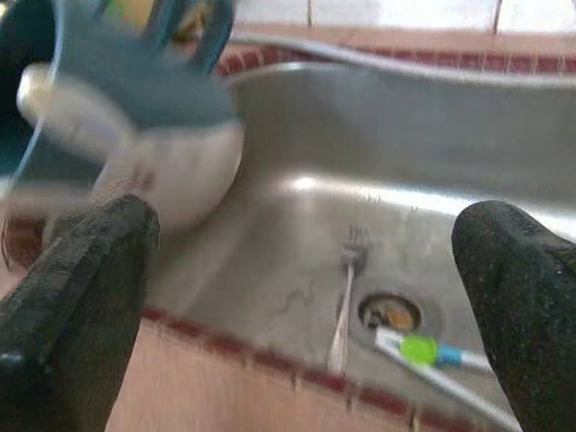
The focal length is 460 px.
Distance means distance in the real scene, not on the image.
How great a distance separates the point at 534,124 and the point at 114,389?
38.8 cm

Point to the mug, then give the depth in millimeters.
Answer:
(122, 122), 148 millimeters

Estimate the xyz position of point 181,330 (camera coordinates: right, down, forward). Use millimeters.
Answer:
(-42, 45, 179)

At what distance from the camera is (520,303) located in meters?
0.078

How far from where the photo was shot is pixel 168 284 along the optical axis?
14.58 inches

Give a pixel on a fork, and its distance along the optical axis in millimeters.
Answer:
(348,293), 398 millimeters

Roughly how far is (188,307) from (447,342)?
0.204 meters

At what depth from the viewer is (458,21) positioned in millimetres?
431

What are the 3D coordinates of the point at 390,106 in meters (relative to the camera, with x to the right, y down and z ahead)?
(0.093, -0.100, 0.414)

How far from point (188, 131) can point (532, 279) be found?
0.433 ft

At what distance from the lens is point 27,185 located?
0.137m

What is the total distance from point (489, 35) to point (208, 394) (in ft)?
1.325

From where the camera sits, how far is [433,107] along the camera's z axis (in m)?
0.399

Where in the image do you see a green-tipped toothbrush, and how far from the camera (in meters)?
[426,354], 0.340 meters

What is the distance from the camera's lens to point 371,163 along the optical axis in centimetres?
46.2

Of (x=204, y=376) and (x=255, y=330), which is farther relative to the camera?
(x=255, y=330)

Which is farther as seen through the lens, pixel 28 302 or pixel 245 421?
pixel 245 421

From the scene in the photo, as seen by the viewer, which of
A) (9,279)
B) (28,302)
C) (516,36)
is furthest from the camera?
(516,36)

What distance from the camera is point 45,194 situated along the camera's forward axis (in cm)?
14.3

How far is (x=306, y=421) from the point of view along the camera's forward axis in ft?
0.478
